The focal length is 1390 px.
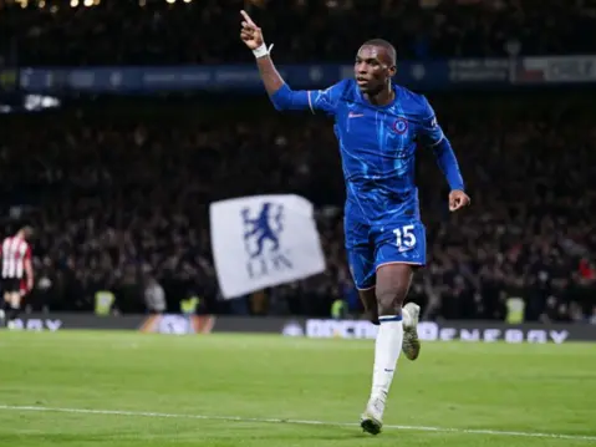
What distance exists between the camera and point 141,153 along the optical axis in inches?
1475

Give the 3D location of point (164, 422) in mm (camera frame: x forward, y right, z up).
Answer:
(9349, -899, -1344)

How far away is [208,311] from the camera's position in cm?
2937

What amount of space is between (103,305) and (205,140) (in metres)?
8.39

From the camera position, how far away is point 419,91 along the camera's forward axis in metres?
34.2

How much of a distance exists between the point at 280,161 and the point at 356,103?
1032 inches

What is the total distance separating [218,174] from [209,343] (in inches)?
515

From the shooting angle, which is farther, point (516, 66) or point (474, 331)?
point (516, 66)

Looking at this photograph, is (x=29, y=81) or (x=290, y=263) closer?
(x=290, y=263)

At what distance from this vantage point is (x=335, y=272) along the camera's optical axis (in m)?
30.3

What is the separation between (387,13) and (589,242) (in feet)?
28.1

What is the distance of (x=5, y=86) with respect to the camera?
3607 cm

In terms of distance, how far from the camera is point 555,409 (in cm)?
1112

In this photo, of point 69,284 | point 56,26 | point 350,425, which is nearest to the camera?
point 350,425

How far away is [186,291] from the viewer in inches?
1184

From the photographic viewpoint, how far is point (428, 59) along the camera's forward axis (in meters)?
33.1

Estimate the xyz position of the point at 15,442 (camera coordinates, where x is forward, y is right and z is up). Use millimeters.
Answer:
(8073, -1647, -1277)

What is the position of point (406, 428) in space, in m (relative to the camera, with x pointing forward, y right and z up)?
(9.28, 0.73, -1.38)

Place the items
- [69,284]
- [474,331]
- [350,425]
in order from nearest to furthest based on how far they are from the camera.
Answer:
[350,425] < [474,331] < [69,284]

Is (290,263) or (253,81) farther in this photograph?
(253,81)

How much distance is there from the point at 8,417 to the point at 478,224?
72.4ft

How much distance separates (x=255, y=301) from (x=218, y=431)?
66.2 ft

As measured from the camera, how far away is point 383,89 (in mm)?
9228
